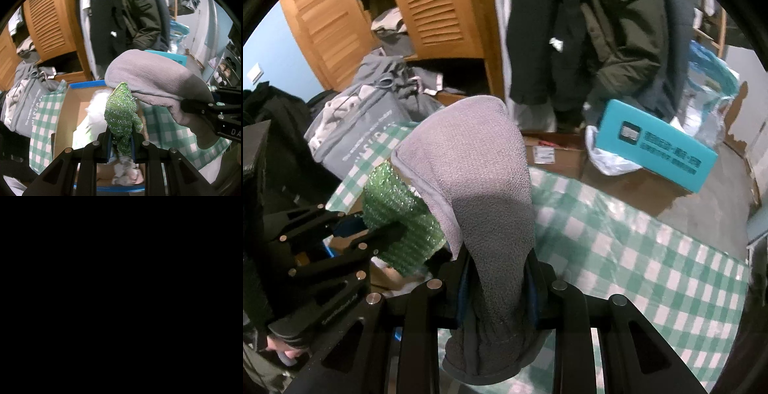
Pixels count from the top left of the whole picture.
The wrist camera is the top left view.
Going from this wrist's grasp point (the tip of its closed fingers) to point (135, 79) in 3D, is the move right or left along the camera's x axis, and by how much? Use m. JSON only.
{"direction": "right", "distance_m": 0.021}

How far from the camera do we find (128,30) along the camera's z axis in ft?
1.452

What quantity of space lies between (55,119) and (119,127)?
383 mm

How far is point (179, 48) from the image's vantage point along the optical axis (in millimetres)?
471

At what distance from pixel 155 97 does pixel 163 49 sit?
0.537 m

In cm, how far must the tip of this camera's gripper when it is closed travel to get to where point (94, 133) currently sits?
12.2

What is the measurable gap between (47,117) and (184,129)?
608 mm

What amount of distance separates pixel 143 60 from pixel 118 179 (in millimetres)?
240

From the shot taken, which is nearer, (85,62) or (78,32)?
(78,32)

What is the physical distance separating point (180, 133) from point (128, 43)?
599 mm

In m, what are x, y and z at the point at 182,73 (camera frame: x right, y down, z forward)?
(0.083, -0.037, 0.098)

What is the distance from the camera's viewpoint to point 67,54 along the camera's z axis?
76.6 centimetres

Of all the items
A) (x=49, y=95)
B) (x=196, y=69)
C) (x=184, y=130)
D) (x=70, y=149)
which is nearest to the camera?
(x=70, y=149)

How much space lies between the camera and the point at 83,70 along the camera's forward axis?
0.756 m

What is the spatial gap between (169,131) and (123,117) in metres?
0.269

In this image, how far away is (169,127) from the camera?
0.291 meters

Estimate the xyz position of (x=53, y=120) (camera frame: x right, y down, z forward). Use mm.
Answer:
(-305, 88, 333)

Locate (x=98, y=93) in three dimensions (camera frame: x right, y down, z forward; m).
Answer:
(-0.061, -0.024, 0.255)

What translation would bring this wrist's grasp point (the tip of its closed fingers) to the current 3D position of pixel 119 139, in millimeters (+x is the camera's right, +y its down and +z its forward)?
(-1, 9, -32)

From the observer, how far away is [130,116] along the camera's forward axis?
0.320ft

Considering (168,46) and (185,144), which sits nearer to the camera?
(185,144)

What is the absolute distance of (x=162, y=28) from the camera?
14.68 inches

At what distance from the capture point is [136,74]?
4.62 inches

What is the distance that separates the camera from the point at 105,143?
0.079m

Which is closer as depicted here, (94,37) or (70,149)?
(70,149)

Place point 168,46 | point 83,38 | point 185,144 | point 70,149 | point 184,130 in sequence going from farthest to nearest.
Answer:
point 83,38, point 168,46, point 184,130, point 185,144, point 70,149

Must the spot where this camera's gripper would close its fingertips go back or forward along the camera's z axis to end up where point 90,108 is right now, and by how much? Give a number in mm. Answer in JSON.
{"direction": "forward", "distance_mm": 106}
